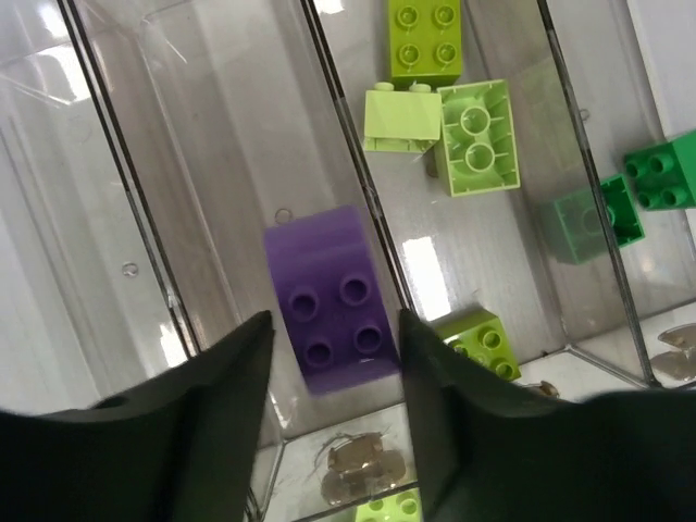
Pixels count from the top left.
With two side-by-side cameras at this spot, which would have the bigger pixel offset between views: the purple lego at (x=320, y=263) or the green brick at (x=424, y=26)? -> the purple lego
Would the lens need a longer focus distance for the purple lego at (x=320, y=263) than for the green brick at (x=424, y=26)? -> no
